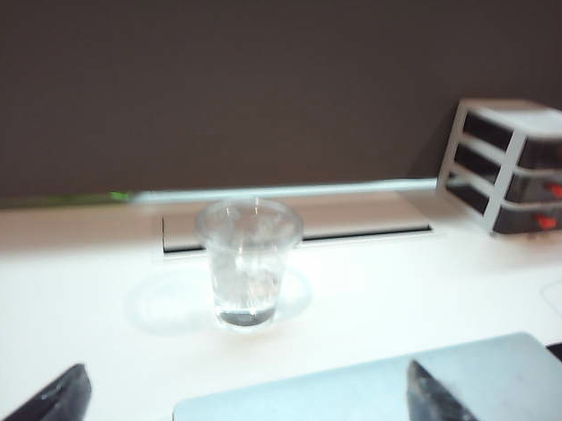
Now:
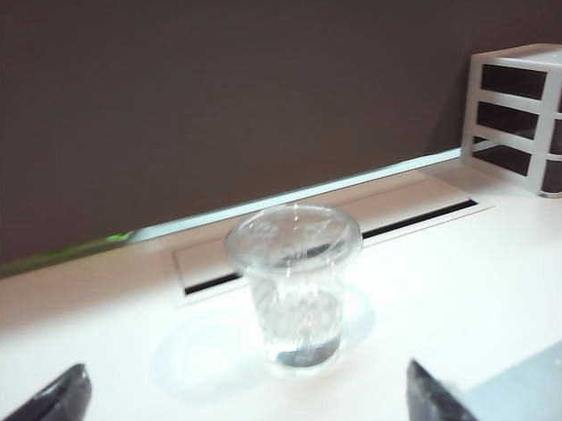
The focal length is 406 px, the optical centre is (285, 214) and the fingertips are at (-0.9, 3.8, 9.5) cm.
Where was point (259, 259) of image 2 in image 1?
[220, 237]
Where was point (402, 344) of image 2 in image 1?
[328, 324]
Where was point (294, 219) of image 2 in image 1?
[255, 210]
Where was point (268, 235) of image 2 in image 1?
[231, 219]
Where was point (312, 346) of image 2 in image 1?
[248, 310]
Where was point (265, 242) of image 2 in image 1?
[228, 224]
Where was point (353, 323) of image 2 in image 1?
[291, 301]
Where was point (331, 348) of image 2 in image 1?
[265, 315]
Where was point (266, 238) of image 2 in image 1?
[229, 221]
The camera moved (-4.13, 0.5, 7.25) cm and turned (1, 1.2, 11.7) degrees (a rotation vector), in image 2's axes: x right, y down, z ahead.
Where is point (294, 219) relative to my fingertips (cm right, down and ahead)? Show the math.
In image 1: (255, 210)
Lens distortion: small
Without the rotation = (255, 210) rotated by (-1, -1.2, -11.7) degrees = (247, 224)
Shift in x = 247 - 294 = -47 px
Pixels from centre = 247 - 285 = -38 px
Depth = (focal length × move right - pixels from centre × move ahead) / shift = (406 × (-4.13) - (-38) × 7.25) / (-47) = (-1676.78 - (-275.5)) / (-47) = -1401.28 / (-47) = 29.8 cm
Right of the camera = (x - centre x) × depth / focal length = (294 - 285) × 29.8 / 406 = 0.7 cm
Down from the camera = (y - centre y) × depth / focal length = (219 - 214) × 29.8 / 406 = 0.4 cm
From the fingertips = (right, down, depth) - fingertips = (0.7, 0.4, 29.8) - (-0.9, 3.8, 9.5) = (1.6, -3.4, 20.3) cm
Would the fingertips close on that exact spot? no
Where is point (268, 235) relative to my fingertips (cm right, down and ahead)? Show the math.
In image 1: (231, 219)
Lens distortion: small
Without the rotation = (231, 219) rotated by (-1, -1.2, -11.7) degrees = (225, 238)
Shift in x = 225 - 268 = -43 px
Pixels from centre = 225 - 285 = -60 px
Depth = (focal length × move right - pixels from centre × move ahead) / shift = (406 × (-4.13) - (-60) × 7.25) / (-43) = (-1676.78 - (-435)) / (-43) = -1241.78 / (-43) = 28.9 cm
Right of the camera = (x - centre x) × depth / focal length = (268 - 285) × 28.9 / 406 = -1.2 cm
Down from the camera = (y - centre y) × depth / focal length = (235 - 214) × 28.9 / 406 = 1.5 cm
From the fingertips = (right, down, depth) - fingertips = (-1.2, 1.5, 28.9) - (-0.9, 3.8, 9.5) = (-0.3, -2.3, 19.4) cm
Would the fingertips close on that exact spot? no
